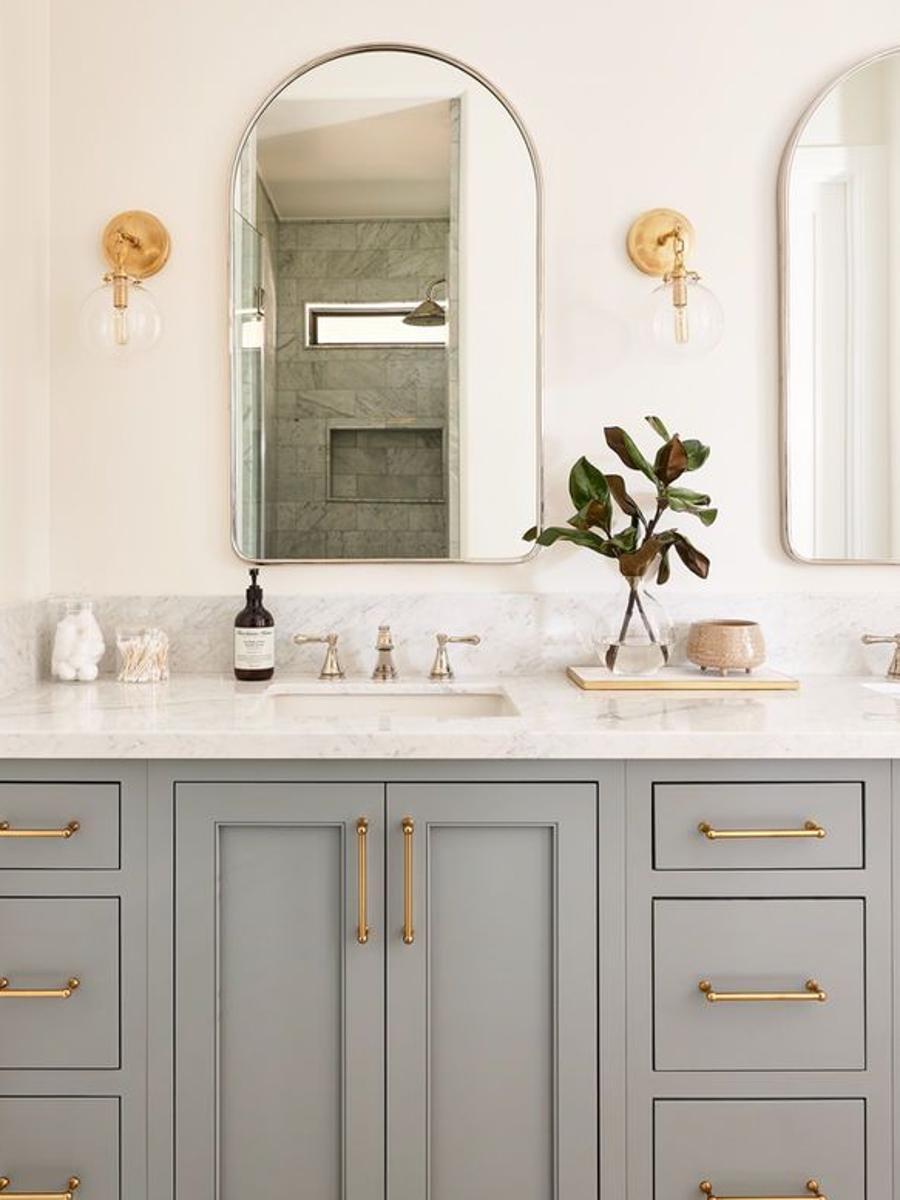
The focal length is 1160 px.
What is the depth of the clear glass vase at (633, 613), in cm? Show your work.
Edges: (633, 579), (633, 673)
Actual size ~ 17.9 cm
Apparent size = 673 - 579 = 94 px
Distance from the camera = focal length * actual size / apparent size = 1160 * 17.9 / 94 = 220.9 cm
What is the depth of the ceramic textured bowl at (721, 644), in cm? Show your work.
Edges: (686, 648), (766, 648)
Actual size ~ 14.8 cm
Apparent size = 766 - 686 = 80 px
Distance from the camera = focal length * actual size / apparent size = 1160 * 14.8 / 80 = 214.6 cm
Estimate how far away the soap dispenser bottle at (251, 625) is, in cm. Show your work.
Edges: (254, 568), (254, 682)
Actual size ~ 21.5 cm
Apparent size = 682 - 568 = 114 px
Distance from the camera = focal length * actual size / apparent size = 1160 * 21.5 / 114 = 218.8 cm
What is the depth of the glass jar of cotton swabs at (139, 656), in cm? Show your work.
Edges: (142, 628), (142, 684)
Actual size ~ 10.6 cm
Apparent size = 684 - 628 = 56 px
Distance from the camera = focal length * actual size / apparent size = 1160 * 10.6 / 56 = 219.6 cm
